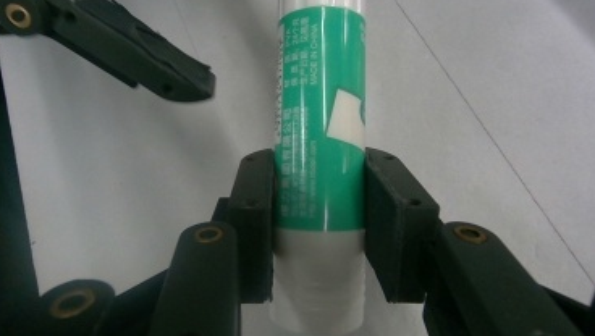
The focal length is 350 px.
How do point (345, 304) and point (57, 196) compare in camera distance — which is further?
point (57, 196)

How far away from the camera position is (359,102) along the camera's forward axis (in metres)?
0.078

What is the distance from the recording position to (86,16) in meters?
0.078

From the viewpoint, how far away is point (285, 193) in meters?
0.078

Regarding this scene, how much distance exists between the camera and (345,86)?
7.5cm

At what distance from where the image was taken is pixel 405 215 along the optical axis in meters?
0.066

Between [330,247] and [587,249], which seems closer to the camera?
[330,247]

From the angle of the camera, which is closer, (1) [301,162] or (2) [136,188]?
(1) [301,162]

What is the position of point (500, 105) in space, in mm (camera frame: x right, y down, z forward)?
(78, -24, 136)

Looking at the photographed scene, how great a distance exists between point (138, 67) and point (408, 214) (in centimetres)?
6.9

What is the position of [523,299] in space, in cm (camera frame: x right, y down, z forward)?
(3.3, 1.9, 5.2)

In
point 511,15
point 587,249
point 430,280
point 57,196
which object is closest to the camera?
point 430,280

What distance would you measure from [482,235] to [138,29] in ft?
0.303

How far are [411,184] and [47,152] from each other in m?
0.179

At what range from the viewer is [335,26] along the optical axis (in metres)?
0.074

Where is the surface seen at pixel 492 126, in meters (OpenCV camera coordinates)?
(0.074, -0.016, 0.135)

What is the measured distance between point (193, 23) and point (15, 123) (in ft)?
0.362

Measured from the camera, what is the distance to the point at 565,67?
0.442 ft

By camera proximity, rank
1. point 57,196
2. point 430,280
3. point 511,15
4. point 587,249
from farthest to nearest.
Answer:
point 57,196 > point 511,15 > point 587,249 > point 430,280

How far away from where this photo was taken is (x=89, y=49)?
0.266 feet

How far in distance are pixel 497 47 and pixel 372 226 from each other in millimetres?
109

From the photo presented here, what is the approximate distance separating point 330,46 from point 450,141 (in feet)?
0.271

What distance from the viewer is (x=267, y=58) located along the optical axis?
0.524 ft
